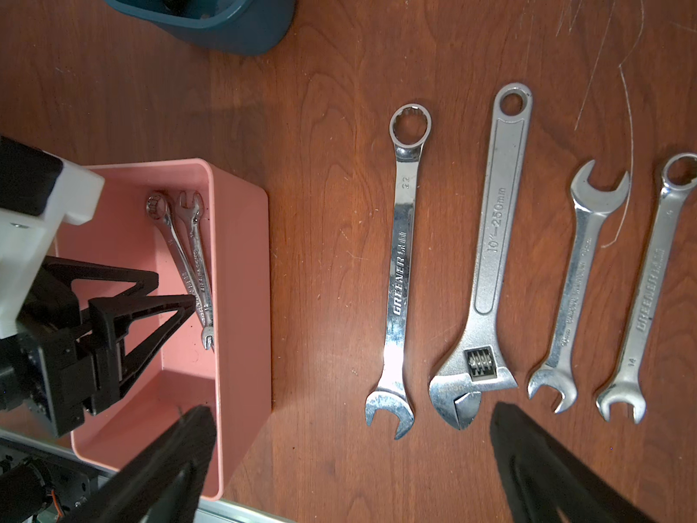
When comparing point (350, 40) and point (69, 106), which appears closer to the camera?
point (350, 40)

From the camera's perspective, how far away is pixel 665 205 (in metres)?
0.185

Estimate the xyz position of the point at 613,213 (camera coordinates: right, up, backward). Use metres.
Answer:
(0.186, 0.031, -0.197)

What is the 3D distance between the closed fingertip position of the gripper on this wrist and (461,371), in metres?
0.160

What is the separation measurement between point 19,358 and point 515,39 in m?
0.363

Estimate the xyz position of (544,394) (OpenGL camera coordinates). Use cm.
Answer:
(15.2, -9.6, -22.2)

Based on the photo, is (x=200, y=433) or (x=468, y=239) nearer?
(x=200, y=433)

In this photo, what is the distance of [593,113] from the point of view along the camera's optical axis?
195 millimetres

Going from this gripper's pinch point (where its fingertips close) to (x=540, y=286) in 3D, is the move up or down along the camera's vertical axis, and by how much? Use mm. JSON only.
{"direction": "up", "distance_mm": 33}

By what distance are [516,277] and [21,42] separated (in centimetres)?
57.5

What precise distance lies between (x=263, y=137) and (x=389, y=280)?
0.167m

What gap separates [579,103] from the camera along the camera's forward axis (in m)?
0.197

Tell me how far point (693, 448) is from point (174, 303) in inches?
15.63

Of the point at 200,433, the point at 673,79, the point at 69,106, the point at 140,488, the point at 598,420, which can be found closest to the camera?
the point at 140,488

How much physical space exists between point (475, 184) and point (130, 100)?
351mm

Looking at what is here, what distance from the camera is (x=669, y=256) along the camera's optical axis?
0.190m

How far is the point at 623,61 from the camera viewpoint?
7.38 inches

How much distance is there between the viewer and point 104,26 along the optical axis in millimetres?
313

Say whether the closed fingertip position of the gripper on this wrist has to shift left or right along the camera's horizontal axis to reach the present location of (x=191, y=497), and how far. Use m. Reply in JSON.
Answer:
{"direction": "left", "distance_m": 0.048}

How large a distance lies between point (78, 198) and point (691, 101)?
0.380 metres

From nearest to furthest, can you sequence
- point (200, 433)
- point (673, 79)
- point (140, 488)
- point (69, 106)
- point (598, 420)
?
1. point (140, 488)
2. point (200, 433)
3. point (673, 79)
4. point (598, 420)
5. point (69, 106)

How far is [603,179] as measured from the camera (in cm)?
19.7

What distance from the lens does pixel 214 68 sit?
0.279 meters

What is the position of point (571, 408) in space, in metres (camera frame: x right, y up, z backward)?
(0.170, -0.104, -0.217)

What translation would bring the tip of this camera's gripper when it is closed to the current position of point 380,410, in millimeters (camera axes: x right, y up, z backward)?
(25, -75, -167)

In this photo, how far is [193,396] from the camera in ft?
1.013

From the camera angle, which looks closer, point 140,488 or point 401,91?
point 140,488
